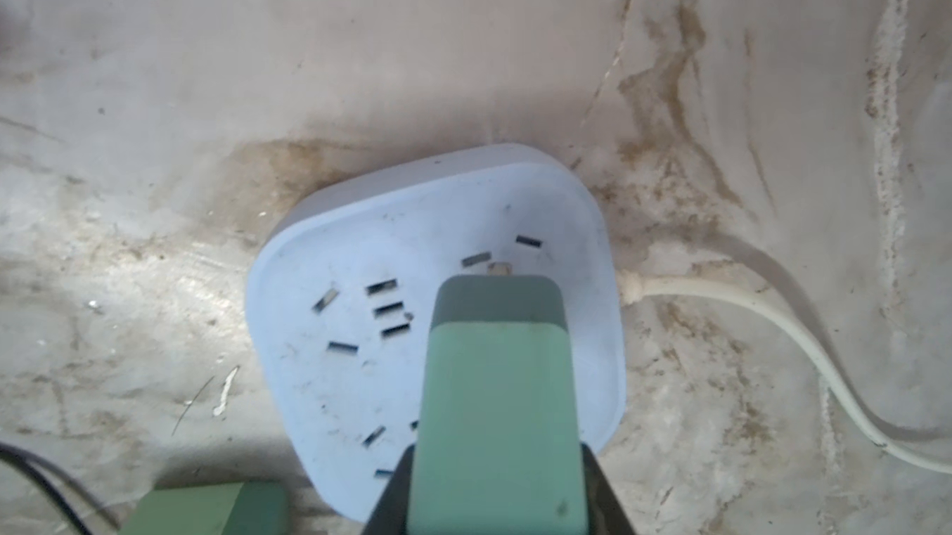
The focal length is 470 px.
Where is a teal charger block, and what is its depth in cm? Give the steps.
Position in the image: (496, 512)
Edge pixels: (418, 443), (579, 444)
Apparent size = sqrt((579 - 418)^2 + (444 - 443)^2) = 161 px
Actual size: about 2.4 cm
Distance from the camera = focal length * actual size / apparent size = 470 * 2.4 / 161 = 7.0 cm
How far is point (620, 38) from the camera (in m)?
0.142
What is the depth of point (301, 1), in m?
0.126
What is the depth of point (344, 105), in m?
0.135
